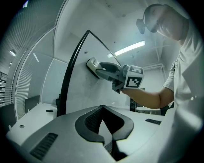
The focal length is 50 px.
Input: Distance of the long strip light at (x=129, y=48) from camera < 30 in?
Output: No
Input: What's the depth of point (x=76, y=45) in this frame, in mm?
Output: 1830 mm
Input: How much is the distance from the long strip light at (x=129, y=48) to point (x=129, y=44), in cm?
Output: 87.0 cm
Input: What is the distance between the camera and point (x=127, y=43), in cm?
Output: 179.7 cm
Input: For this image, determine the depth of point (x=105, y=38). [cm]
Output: 180.9 cm
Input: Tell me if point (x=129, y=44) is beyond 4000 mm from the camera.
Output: No
